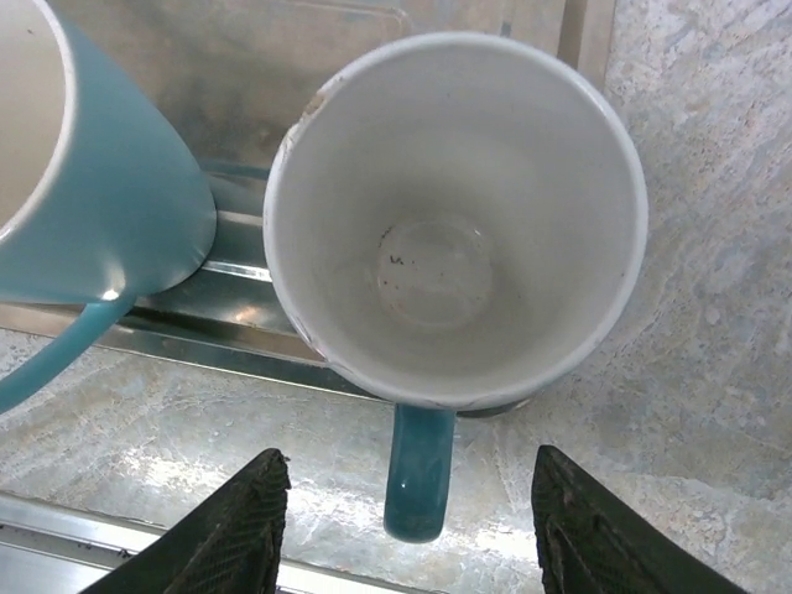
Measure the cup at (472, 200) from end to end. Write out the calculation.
Actual size: about 8.1 cm
Edge pixels: (333, 366), (578, 75)
Size in the image = sqrt((578 - 333)^2 + (366 - 75)^2) = 380 px
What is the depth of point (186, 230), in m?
0.179
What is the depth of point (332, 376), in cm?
19.7
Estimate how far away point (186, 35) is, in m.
0.225
